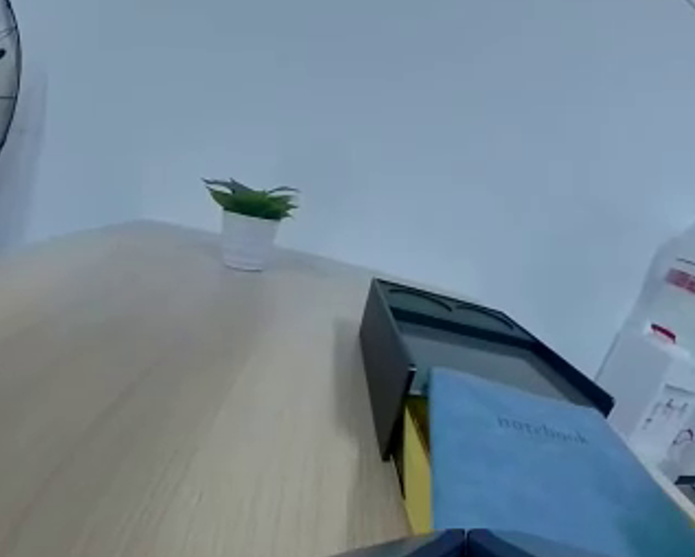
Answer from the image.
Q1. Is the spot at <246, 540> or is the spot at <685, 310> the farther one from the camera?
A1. The spot at <685, 310>.

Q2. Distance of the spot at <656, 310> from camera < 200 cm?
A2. Yes.

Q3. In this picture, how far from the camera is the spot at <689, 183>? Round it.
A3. 81 cm.

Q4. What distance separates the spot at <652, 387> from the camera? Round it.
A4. 71 cm.

